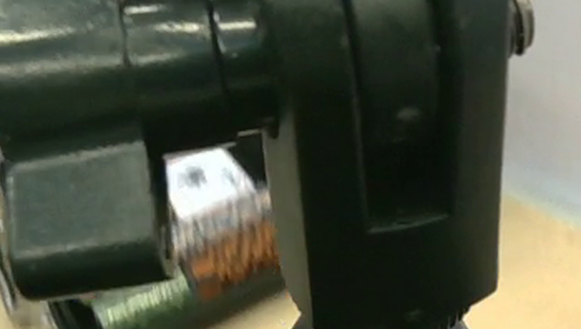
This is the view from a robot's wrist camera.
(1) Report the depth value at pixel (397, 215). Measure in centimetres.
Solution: Its depth is about 7.1 cm.
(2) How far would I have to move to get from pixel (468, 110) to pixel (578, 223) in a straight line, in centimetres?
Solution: I get 58.6 cm.
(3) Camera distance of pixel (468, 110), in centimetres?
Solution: Roughly 6.5 cm.
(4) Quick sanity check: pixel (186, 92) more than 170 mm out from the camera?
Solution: nope
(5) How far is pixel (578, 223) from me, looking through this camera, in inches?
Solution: That's 23.6 in.
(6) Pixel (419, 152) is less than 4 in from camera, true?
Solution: yep
